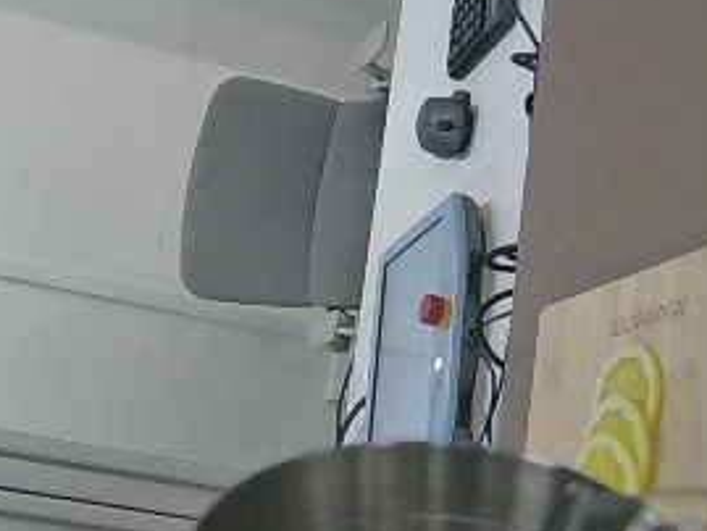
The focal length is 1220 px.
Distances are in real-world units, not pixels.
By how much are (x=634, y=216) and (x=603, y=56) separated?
0.126 meters

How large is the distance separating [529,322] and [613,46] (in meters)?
0.173

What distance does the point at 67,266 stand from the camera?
2.627 meters

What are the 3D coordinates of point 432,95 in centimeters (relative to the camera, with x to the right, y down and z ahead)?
(8.9, -19.1, 138.8)

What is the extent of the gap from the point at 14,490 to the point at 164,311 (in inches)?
80.43

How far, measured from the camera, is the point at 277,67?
9.311ft

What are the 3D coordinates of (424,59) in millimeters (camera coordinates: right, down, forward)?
(83, -241, 1438)

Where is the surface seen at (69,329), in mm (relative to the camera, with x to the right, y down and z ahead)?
(-611, 139, 2615)

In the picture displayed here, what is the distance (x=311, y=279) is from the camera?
2252 mm

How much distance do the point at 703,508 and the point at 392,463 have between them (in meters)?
0.307

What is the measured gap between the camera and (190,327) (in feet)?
8.823

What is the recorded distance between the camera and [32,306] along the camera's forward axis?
8.535 ft

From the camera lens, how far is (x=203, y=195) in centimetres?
227.5

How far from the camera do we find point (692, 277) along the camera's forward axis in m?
0.556

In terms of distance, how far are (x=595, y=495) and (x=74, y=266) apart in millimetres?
2510

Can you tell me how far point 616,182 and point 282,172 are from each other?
5.428ft

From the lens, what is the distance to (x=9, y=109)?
8.706 ft

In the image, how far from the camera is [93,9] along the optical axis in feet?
8.984
